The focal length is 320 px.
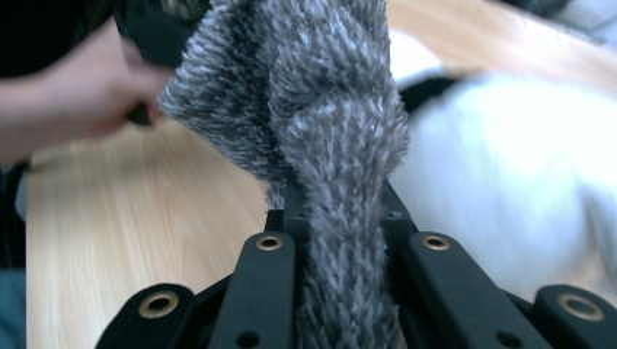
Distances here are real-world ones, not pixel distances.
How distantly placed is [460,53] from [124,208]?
393 mm

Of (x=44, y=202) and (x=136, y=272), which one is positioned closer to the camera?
(x=136, y=272)

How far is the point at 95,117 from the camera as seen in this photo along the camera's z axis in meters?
0.232

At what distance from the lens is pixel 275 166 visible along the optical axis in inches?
4.01

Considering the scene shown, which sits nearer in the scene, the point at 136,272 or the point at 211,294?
the point at 211,294

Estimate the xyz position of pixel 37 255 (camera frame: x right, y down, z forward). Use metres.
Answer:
(-0.231, 0.069, 0.268)

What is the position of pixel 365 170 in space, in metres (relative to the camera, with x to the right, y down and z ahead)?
(0.014, -0.001, 0.075)

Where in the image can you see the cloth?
(320, 131)

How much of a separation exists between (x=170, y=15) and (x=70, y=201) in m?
0.214

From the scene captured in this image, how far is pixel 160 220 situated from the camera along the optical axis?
274 mm

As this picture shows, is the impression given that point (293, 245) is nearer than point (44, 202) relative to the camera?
Yes

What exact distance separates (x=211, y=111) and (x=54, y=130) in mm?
227

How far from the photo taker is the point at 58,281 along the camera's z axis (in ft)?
0.820

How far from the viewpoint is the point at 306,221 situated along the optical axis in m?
0.078

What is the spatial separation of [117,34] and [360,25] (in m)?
0.195

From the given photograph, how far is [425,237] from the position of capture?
0.074 meters

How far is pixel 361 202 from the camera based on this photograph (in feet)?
0.240

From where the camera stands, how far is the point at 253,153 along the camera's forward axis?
0.098 m
